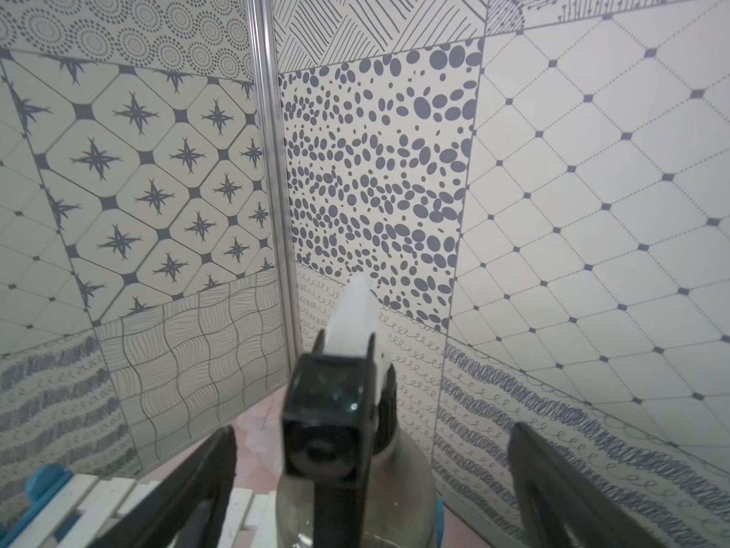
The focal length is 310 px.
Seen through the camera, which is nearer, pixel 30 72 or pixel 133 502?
pixel 133 502

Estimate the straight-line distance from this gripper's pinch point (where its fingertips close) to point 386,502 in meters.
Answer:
0.036

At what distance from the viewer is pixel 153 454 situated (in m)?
0.596

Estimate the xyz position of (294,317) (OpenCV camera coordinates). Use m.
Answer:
(-0.168, 0.095, 0.730)

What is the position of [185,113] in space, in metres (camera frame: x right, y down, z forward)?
(-0.284, -0.238, 0.483)

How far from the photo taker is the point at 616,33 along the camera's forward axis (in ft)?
0.784

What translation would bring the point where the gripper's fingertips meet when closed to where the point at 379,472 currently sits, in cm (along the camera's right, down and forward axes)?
(0.4, 1.8, 1.6)

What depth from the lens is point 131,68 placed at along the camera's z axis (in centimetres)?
42.1

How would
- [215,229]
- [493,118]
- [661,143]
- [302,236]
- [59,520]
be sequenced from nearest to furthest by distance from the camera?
[59,520]
[661,143]
[493,118]
[215,229]
[302,236]

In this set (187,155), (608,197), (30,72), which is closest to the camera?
(608,197)

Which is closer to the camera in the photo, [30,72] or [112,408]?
[30,72]

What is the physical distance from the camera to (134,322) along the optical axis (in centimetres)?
51.0

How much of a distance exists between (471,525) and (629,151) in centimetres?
51.5

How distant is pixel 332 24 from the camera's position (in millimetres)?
430

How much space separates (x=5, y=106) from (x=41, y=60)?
0.211ft

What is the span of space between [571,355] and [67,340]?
66.9cm

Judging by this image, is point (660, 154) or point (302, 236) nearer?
point (660, 154)

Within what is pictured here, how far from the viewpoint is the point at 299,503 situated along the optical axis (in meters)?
0.123

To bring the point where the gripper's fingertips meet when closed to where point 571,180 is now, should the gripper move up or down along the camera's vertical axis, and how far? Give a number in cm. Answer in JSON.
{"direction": "up", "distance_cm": 13.2}

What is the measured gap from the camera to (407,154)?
1.328 ft

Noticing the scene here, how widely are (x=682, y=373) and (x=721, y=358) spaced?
0.029 m

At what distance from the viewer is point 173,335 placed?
0.561 meters

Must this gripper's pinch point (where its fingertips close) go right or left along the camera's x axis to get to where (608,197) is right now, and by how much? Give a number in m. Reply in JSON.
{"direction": "right", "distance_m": 0.218}

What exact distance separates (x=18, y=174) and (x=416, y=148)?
489mm

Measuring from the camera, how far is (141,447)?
576 mm

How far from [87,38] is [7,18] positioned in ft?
0.218

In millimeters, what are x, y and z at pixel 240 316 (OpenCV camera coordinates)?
(-264, 82, 653)
